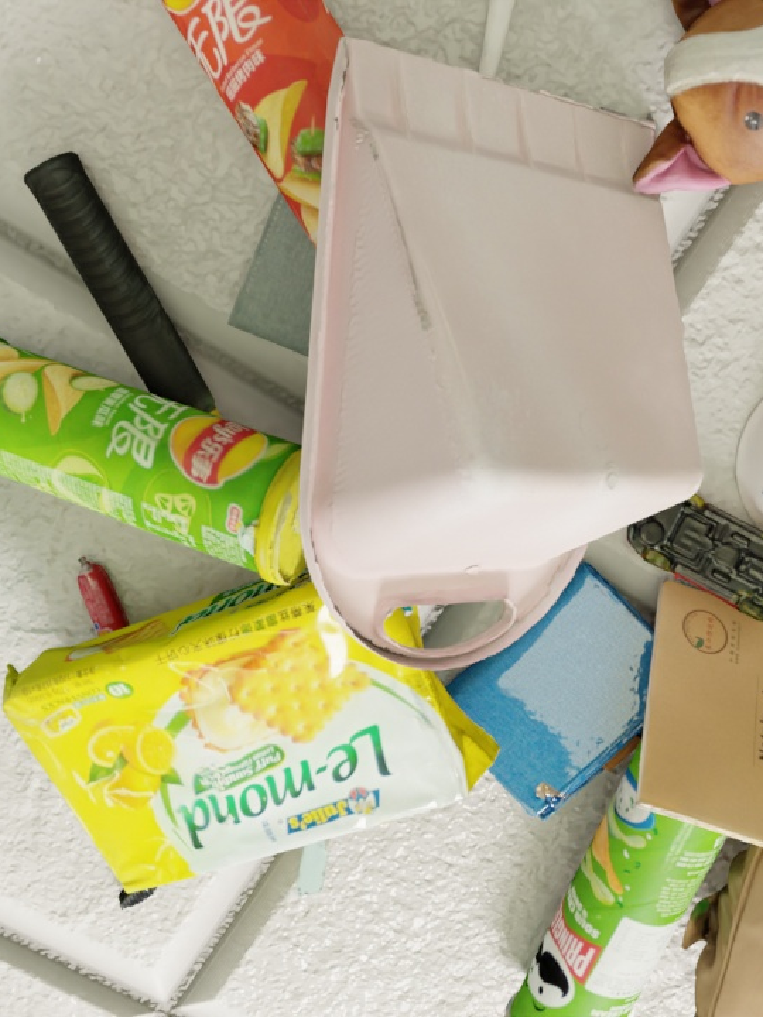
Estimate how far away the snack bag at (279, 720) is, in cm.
72.0
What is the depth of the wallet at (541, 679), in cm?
77.6
